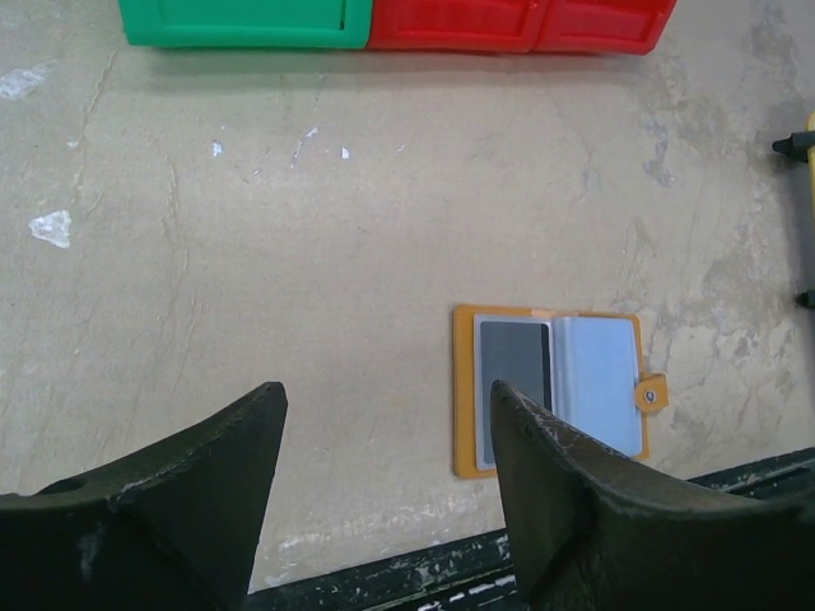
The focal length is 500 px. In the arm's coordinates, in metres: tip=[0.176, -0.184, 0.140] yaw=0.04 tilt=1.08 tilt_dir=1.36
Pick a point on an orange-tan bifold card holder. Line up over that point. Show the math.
Orange-tan bifold card holder: pixel (576, 362)
Going straight down, the gripper lands at: (295, 398)
Gap right in the picture ≈ 0.180 m
Gap up in the picture ≈ 0.025 m
Picture right, in the arm's axes = (cos(yaw), sin(yaw)) = (cos(0.04), sin(0.04)) = (0.999, 0.040)
Picture up, in the arm's axes = (-sin(yaw), cos(yaw)) = (-0.040, 0.999)
Move = gap right × picture right + gap up × picture up = 0.180 × (0.999, 0.040) + 0.025 × (-0.040, 0.999) = (0.179, 0.032) m
Goal = tip + move = (0.176, -0.184) + (0.179, 0.032) = (0.355, -0.152) m
Distance to move = √(0.179² + 0.032²) = 0.182 m
Lined up to begin with (within 0.02 m)? 0.182 ≥ 0.02, so no
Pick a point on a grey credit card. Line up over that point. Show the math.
Grey credit card: pixel (513, 344)
Going straight down, the gripper lands at: (295, 398)
Gap right in the picture ≈ 0.133 m
Gap up in the picture ≈ 0.035 m
Picture right, in the arm's axes = (cos(yaw), sin(yaw)) = (cos(0.04), sin(0.04)) = (0.999, 0.040)
Picture up, in the arm's axes = (-sin(yaw), cos(yaw)) = (-0.040, 0.999)
Move = gap right × picture right + gap up × picture up = 0.133 × (0.999, 0.040) + 0.035 × (-0.040, 0.999) = (0.131, 0.040) m
Goal = tip + move = (0.176, -0.184) + (0.131, 0.040) = (0.307, -0.144) m
Distance to move = √(0.131² + 0.040²) = 0.137 m
Lined up to begin with (within 0.02 m)? 0.137 ≥ 0.02, so no
